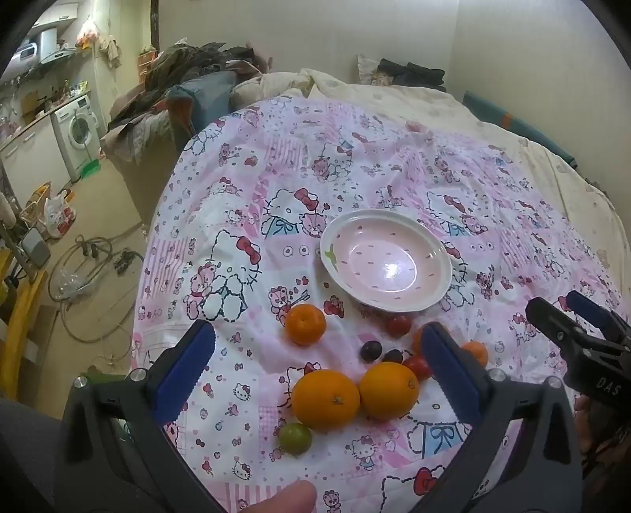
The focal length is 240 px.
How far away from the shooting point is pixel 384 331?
0.28 meters

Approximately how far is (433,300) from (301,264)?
182 mm

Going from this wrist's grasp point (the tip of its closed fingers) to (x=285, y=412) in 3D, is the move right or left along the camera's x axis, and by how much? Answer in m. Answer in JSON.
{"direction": "left", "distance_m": 0.031}

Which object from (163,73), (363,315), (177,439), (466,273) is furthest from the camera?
(163,73)

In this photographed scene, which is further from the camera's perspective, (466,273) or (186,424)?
(466,273)

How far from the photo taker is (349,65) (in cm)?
124.2

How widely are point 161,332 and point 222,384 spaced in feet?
0.35

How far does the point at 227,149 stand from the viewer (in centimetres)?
45.5

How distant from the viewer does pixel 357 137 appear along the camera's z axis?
63.2cm

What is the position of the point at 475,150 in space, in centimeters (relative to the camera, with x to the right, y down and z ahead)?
(59.3, -38.5, 70.9)

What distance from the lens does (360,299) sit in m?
0.28

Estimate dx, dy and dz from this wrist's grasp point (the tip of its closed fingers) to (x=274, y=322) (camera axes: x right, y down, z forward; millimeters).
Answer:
(-49, 44, 139)

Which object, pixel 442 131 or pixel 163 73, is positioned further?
pixel 442 131

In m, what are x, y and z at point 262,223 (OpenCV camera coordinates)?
(-0.086, -0.047, 0.371)

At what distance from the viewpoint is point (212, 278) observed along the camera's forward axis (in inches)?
11.08

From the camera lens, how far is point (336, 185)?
0.47m

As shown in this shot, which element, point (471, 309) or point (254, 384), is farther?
point (471, 309)

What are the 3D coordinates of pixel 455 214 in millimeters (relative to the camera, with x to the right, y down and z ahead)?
(287, -81, 441)

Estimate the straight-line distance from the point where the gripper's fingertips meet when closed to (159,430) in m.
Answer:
0.10

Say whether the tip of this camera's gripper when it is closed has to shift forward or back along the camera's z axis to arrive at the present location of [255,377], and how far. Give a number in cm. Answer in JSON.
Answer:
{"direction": "forward", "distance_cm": 8.9}

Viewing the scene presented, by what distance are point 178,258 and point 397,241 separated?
351 mm

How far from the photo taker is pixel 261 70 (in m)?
1.02

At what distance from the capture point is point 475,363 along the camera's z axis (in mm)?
66

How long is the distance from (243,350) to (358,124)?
714mm

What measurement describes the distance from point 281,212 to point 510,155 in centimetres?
97.7

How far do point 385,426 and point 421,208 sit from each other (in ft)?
1.32

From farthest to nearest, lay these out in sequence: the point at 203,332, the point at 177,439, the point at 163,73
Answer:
the point at 163,73
the point at 177,439
the point at 203,332
